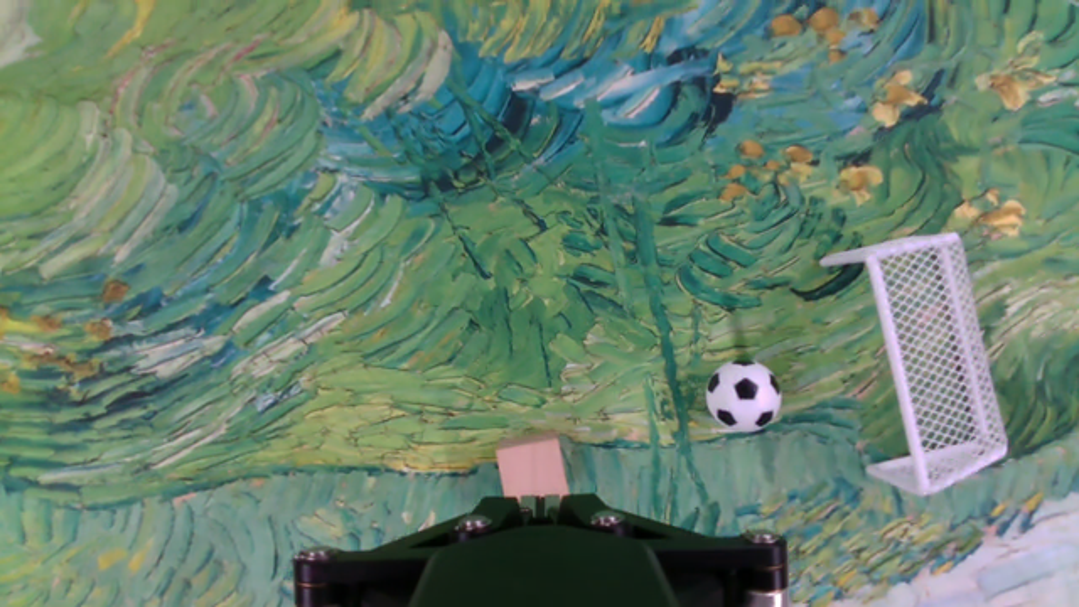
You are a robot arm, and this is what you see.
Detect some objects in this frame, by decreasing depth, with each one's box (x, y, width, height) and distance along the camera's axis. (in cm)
1. white toy soccer goal: [821, 234, 186, 262]; 39.2 cm
2. pink wooden block: [497, 433, 73, 66]; 36.5 cm
3. black and white soccer ball: [706, 363, 76, 69]; 36.3 cm

